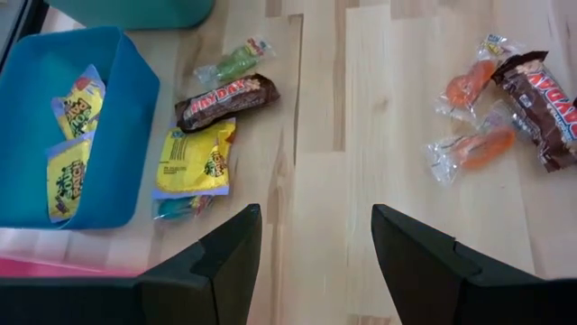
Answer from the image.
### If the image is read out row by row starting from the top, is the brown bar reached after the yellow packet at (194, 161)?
No

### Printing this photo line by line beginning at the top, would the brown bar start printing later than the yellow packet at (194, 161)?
No

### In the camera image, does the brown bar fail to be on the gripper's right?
Yes

